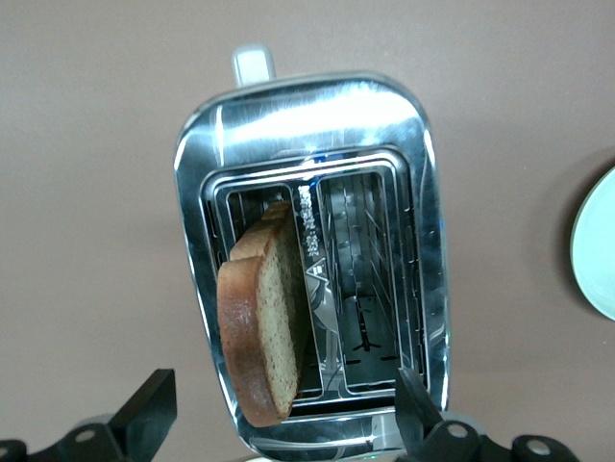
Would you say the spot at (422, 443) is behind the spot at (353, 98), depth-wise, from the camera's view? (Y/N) N
